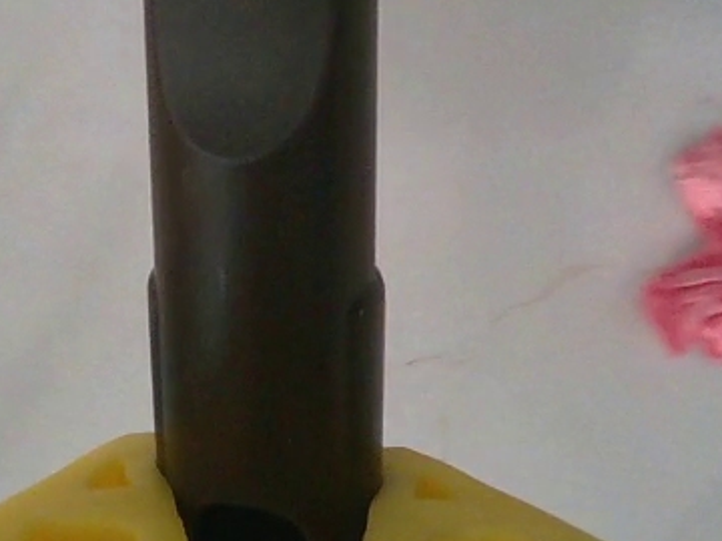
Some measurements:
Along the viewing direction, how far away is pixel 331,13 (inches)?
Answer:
about 2.4 in
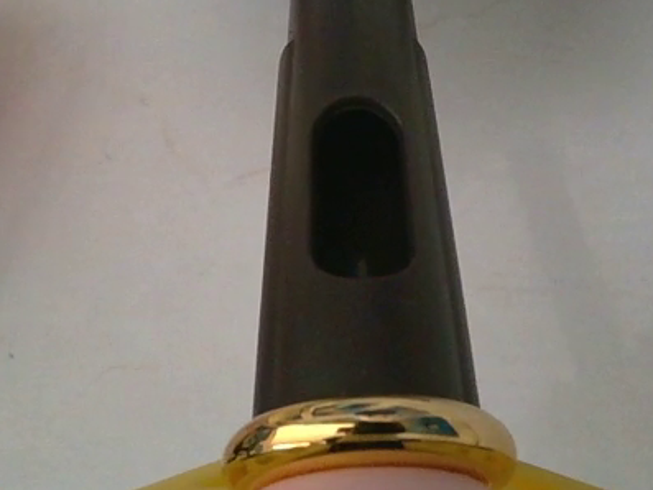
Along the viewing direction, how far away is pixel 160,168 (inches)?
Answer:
about 10.2 in
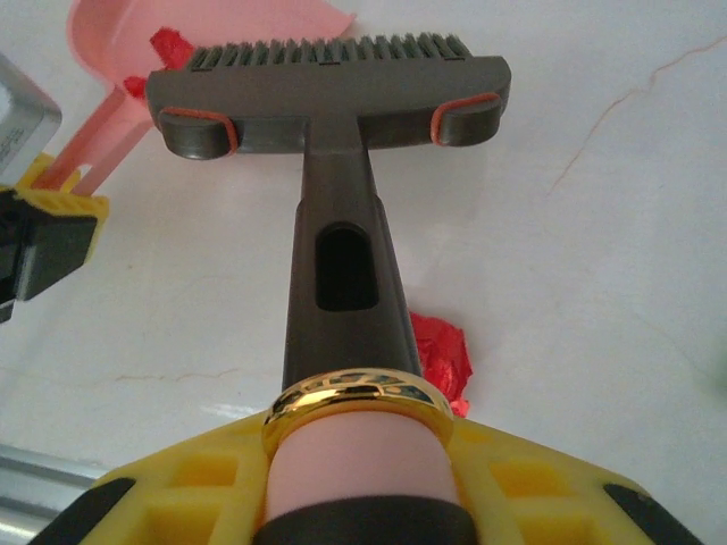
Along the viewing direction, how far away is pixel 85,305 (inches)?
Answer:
about 12.6 in
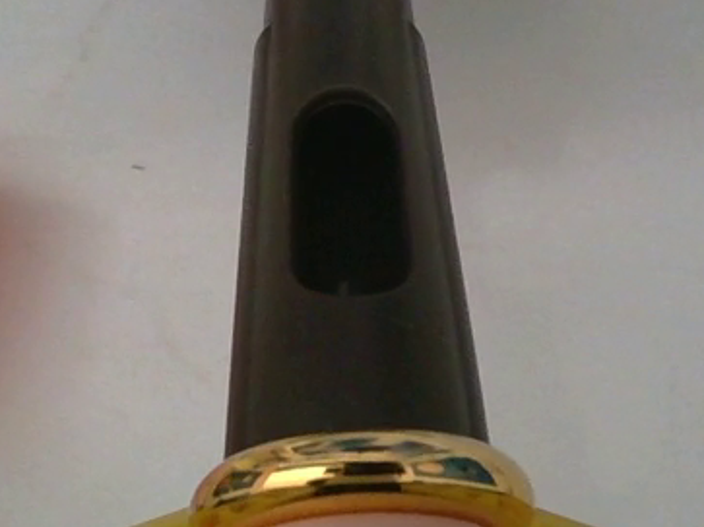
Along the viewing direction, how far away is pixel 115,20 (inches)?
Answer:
about 11.8 in
